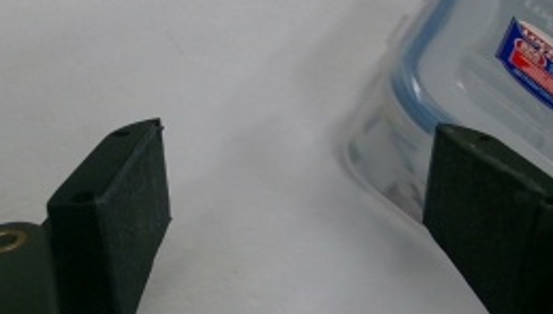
Give me the direct distance from pixel (x=314, y=73) to pixel (x=28, y=280).
A: 25.8cm B: 43.8cm C: 15.2cm
C
How far off is pixel (x=351, y=165) from pixel (x=82, y=75)?
A: 10.1cm B: 20.4cm
A
How far is pixel (x=387, y=229) located from pixel (x=253, y=276)?
A: 2.7cm B: 5.6cm C: 12.0cm D: 1.3cm
B
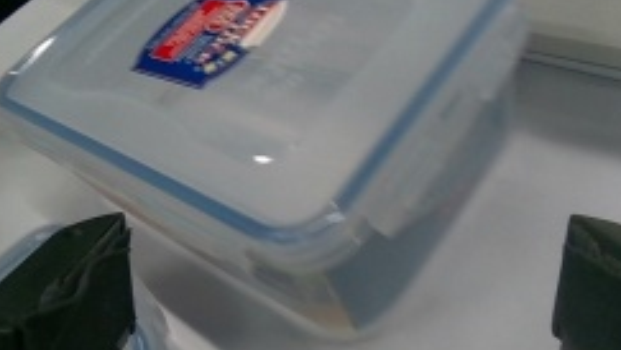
Give me the direct distance from pixel (x=489, y=341) to pixel (x=123, y=226).
A: 20.3cm B: 12.7cm
B
How far off is pixel (x=185, y=312) from pixel (x=353, y=292)?
A: 4.1cm B: 7.8cm
B
How far is pixel (x=433, y=129) located from pixel (x=31, y=320)?
A: 22.0cm B: 6.1cm C: 11.6cm
C
